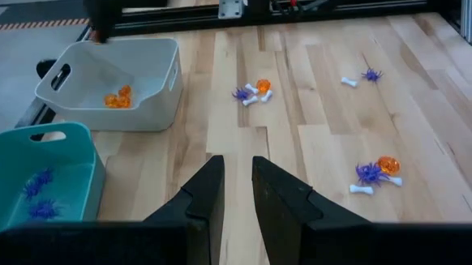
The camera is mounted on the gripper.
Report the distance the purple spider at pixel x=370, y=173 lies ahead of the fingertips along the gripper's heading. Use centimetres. About 18.0 cm.
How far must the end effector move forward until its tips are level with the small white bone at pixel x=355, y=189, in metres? About 0.166 m.
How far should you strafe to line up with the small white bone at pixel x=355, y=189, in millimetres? Right by 155 mm.
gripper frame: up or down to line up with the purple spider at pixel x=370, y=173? Down.
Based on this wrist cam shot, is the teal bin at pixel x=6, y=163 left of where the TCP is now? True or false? True.
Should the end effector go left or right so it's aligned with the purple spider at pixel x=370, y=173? Right.
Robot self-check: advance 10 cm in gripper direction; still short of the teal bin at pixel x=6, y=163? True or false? True.
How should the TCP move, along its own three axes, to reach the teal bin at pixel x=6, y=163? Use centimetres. Left by 28.3 cm; down by 11.1 cm; forward by 20.2 cm.
